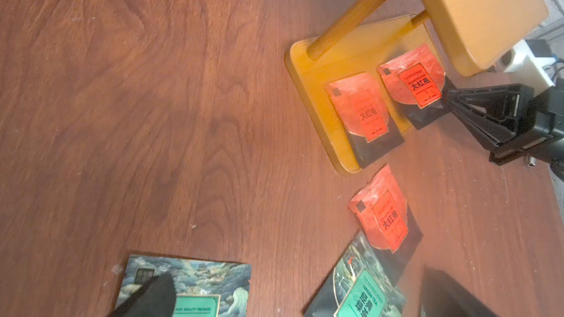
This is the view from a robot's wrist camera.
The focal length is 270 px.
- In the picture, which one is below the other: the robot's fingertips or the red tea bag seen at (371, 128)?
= the robot's fingertips
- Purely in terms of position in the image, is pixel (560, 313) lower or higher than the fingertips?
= lower
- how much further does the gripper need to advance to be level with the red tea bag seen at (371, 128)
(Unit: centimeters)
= 19.7
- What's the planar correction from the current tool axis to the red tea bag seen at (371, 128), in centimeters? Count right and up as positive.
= 7.7, -4.2
